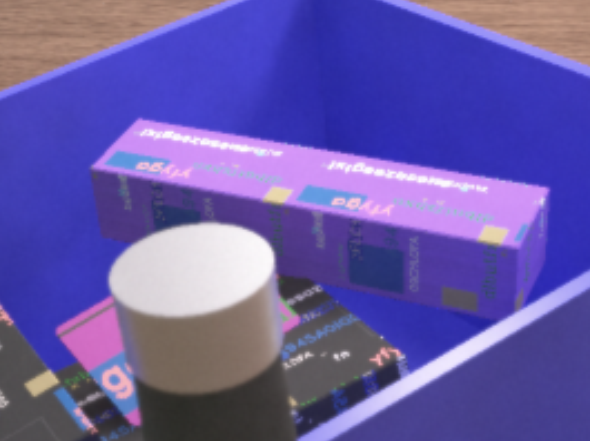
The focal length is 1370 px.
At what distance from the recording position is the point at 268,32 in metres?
0.715

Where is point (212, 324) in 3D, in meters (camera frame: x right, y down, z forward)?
(-0.014, 0.018, 0.236)

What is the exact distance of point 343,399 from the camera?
51.9 cm

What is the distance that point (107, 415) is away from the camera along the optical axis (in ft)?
1.741

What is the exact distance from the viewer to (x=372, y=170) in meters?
0.588

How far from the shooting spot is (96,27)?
44.60 inches

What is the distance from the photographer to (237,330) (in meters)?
0.238

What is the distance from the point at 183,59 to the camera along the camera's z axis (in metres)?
0.687

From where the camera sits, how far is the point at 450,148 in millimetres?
681

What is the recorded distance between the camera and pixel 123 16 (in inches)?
45.15

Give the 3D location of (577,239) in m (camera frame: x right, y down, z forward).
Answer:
(0.128, 0.009, 0.631)
